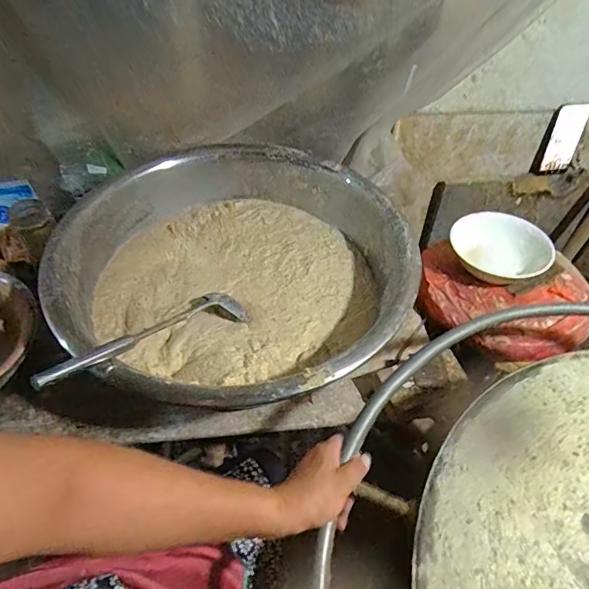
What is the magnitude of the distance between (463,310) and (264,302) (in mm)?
372

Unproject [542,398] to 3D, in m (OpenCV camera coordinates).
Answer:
(0.295, 0.123, 0.523)

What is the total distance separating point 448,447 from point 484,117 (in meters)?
0.78

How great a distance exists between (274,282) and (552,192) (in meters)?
0.76

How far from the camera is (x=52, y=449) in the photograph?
12.47 inches

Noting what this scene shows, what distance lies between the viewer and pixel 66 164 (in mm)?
981

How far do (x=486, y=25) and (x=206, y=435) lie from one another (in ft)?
2.84

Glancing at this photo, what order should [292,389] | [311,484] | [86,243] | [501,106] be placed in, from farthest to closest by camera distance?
[501,106] > [86,243] > [292,389] > [311,484]

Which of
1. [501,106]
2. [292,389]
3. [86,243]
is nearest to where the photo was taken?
[292,389]

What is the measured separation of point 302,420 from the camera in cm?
71.6

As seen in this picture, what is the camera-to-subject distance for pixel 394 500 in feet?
1.49

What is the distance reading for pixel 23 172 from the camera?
1.04 m

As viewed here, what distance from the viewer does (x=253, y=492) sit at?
421 millimetres

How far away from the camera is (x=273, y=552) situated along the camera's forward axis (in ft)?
2.04

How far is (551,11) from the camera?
83.3 cm

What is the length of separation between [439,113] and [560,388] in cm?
64.6

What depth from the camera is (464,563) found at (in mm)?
405

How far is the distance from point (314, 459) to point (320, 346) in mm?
274

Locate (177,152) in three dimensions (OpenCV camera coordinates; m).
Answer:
(-0.251, -0.304, 0.943)

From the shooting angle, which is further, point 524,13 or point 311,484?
point 524,13

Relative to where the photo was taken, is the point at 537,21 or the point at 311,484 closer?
the point at 311,484

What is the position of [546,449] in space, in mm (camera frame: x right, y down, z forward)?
(274, 169, 479)
